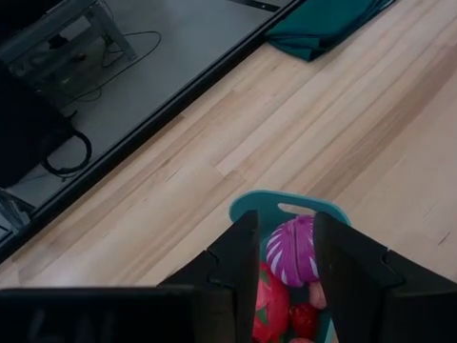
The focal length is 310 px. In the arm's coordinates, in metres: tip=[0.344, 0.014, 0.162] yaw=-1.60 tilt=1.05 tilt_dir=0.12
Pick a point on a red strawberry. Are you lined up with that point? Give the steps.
Red strawberry: pixel (303, 312)
Spot straight below the gripper: (323, 327)
Error right in the image ≈ -0.012 m
Error up in the image ≈ 0.009 m
Image right, in the arm's axes = (cos(yaw), sin(yaw)) = (cos(-1.60), sin(-1.60)) = (-0.029, -1.000)
Image up, in the arm's axes = (-sin(yaw), cos(yaw)) = (1.000, -0.029)
Move = error right · image right + error up · image up = -0.012 · (-0.029, -1.000) + 0.009 · (1.000, -0.029) = (0.009, 0.012) m
New position = tip + move = (0.344, 0.014) + (0.009, 0.012) = (0.353, 0.026) m
Distance to move = √(0.009² + 0.012²) = 0.015 m
Lined up (within 0.02 m)? 0.015 < 0.02, so yes
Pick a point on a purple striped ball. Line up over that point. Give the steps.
Purple striped ball: pixel (289, 247)
Spot straight below the gripper: (323, 327)
Error right in the image ≈ -0.014 m
Error up in the image ≈ 0.045 m
Image right, in the arm's axes = (cos(yaw), sin(yaw)) = (cos(-1.60), sin(-1.60)) = (-0.029, -1.000)
Image up, in the arm's axes = (-sin(yaw), cos(yaw)) = (1.000, -0.029)
Move = error right · image right + error up · image up = -0.014 · (-0.029, -1.000) + 0.045 · (1.000, -0.029) = (0.045, 0.013) m
New position = tip + move = (0.344, 0.014) + (0.045, 0.013) = (0.389, 0.027) m
Distance to move = √(0.045² + 0.013²) = 0.047 m
Already lined up (within 0.02 m)? 0.047 ≥ 0.02, so no
